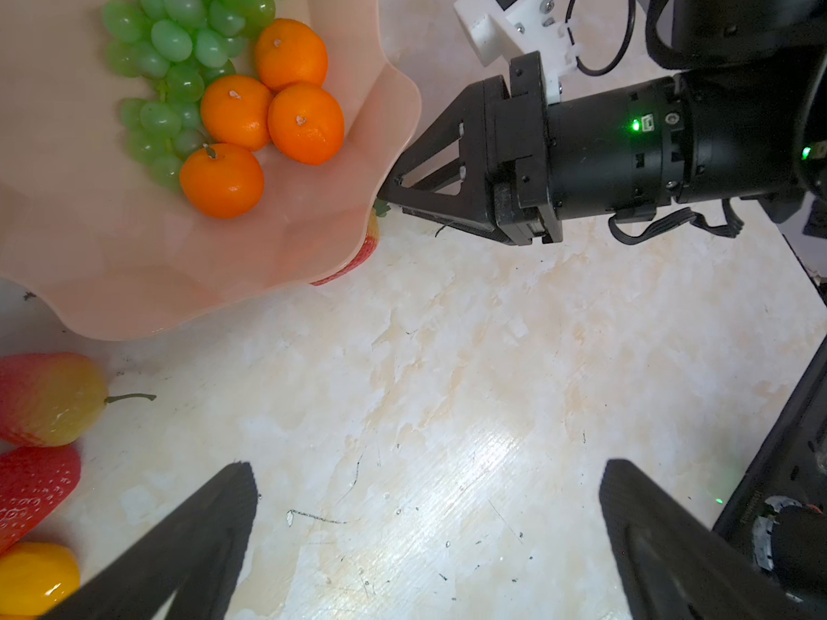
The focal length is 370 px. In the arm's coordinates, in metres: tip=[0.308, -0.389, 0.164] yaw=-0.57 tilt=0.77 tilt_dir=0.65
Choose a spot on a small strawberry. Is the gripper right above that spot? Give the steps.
Small strawberry: pixel (29, 398)
Where the gripper would land: (349, 420)
Gap right in the image ≈ -0.145 m
Gap up in the image ≈ 0.016 m
Image right, in the arm's axes = (cos(yaw), sin(yaw)) = (cos(-0.57), sin(-0.57)) = (0.842, -0.540)
Image up, in the arm's axes = (-sin(yaw), cos(yaw)) = (0.540, 0.842)
Move = gap right × image right + gap up × image up = -0.145 × (0.842, -0.540) + 0.016 × (0.540, 0.842) = (-0.113, 0.092) m
Goal = tip + move = (0.308, -0.389) + (-0.113, 0.092) = (0.195, -0.297) m
Distance to move = √((-0.113)² + 0.092²) = 0.146 m
Lined up (within 0.02 m)? 0.146 ≥ 0.02, so no
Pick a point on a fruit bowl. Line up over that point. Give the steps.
Fruit bowl: pixel (22, 193)
Where the gripper would land: (349, 420)
Gap right in the image ≈ -0.164 m
Gap up in the image ≈ 0.106 m
Image right, in the arm's axes = (cos(yaw), sin(yaw)) = (cos(-0.57), sin(-0.57)) = (0.842, -0.540)
Image up, in the arm's axes = (-sin(yaw), cos(yaw)) = (0.540, 0.842)
Move = gap right × image right + gap up × image up = -0.164 × (0.842, -0.540) + 0.106 × (0.540, 0.842) = (-0.081, 0.178) m
Goal = tip + move = (0.308, -0.389) + (-0.081, 0.178) = (0.227, -0.211) m
Distance to move = √((-0.081)² + 0.178²) = 0.196 m
Already lined up (within 0.02 m)? 0.196 ≥ 0.02, so no
